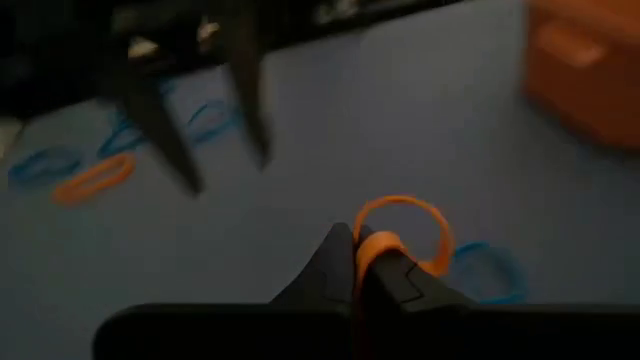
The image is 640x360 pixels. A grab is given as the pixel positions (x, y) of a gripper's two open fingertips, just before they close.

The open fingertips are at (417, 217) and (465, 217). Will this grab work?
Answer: No

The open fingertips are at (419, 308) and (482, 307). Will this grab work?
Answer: No

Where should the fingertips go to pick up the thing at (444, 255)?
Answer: [[418, 237], [469, 239]]

